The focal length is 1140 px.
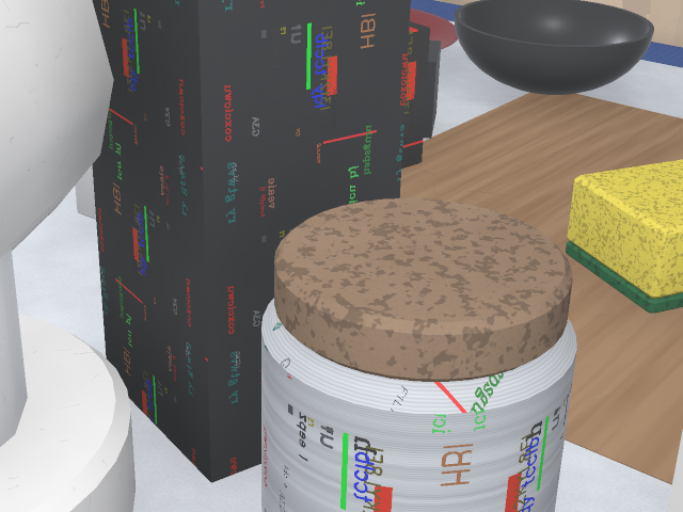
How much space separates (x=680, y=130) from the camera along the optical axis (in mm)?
647

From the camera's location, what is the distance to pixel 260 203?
316mm

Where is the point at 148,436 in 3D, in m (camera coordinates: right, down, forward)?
(-0.062, 0.058, 0.367)

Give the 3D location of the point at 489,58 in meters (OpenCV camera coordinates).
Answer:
(0.088, -0.117, 0.677)

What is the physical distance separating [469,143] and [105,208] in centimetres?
29.7

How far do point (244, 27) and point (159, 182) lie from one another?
0.186ft

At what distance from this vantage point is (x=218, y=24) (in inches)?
11.29

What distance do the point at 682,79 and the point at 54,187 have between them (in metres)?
0.540

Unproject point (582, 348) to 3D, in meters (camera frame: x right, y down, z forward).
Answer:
(0.089, 0.034, 0.424)

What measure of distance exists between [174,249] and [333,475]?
9.5 centimetres

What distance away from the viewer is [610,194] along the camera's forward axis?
46.3 cm

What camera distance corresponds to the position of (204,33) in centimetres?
28.6

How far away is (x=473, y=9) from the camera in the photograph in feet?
2.424

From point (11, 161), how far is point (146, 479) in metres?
0.126

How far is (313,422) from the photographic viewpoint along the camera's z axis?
0.260m

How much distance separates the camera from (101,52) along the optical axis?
31.2 centimetres

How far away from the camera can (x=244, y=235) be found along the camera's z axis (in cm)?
31.7

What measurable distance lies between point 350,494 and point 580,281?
23.8 cm
